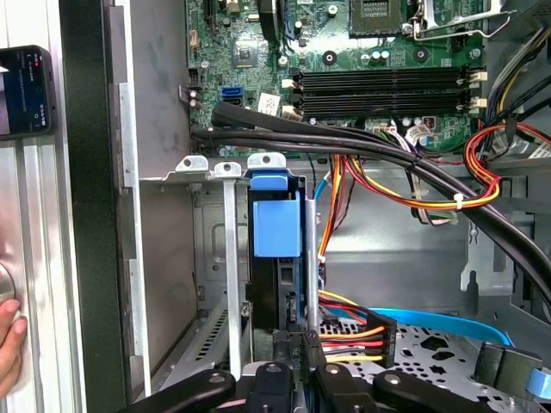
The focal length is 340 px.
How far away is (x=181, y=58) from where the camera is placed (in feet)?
0.920

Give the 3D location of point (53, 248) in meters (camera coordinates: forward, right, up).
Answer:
(0.331, -0.218, -0.037)

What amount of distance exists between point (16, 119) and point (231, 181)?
0.274m

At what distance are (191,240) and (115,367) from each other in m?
0.163

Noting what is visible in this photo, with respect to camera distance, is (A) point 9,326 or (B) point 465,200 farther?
(A) point 9,326

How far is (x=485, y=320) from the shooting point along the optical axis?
0.948 ft

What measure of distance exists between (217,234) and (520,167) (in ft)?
0.800

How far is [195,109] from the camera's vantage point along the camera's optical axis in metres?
0.293

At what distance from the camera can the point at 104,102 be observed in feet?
0.460

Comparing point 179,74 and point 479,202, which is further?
point 179,74

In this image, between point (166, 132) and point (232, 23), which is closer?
point (166, 132)

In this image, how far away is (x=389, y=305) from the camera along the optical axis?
31.3 centimetres

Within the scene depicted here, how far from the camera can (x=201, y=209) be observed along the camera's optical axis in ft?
1.027

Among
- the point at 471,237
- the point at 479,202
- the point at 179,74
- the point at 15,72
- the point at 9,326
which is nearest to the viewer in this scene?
the point at 479,202

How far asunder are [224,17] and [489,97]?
0.229m

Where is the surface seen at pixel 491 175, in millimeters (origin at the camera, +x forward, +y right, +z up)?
(237, 151, 25)

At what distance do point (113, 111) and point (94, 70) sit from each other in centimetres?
1.8

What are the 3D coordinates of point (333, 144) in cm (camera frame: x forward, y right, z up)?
(22.3, 3.8, 4.3)

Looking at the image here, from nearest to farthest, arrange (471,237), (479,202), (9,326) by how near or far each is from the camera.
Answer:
(479,202) → (471,237) → (9,326)

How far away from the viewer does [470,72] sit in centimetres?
26.5

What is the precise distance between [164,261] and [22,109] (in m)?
0.213

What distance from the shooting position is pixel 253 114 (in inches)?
8.82

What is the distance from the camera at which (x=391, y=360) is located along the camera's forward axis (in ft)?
0.546
